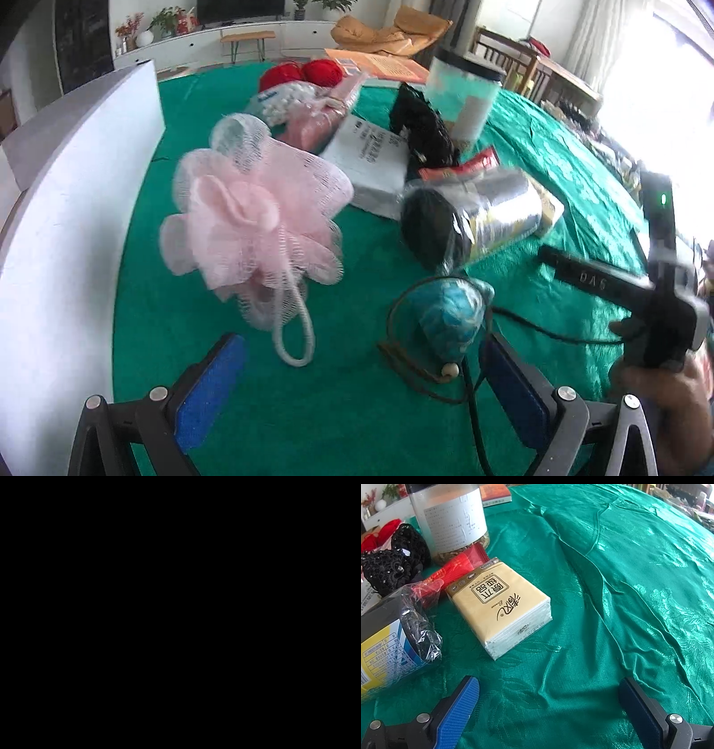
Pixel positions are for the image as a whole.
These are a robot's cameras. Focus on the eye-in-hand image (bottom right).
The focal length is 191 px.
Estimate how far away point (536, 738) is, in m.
0.09
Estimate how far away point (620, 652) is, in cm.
12.4
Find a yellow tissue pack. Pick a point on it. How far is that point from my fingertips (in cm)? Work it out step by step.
Where the fingertips would meet: pixel (548, 678), depth: about 12.9 cm
Yellow tissue pack: pixel (500, 604), depth: about 12.2 cm
Ahead = object depth - fingertip depth = 12.2 - 12.9 = -0.7 cm
Right of the fingertips: about -3.1 cm
Down from the fingertips: about -5.1 cm
Total distance = sqrt(ahead^2 + right^2 + down^2) = sqrt((-0.7)^2 + (-3.1)^2 + (-5.1)^2) = 6.0 cm
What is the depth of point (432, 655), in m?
0.10
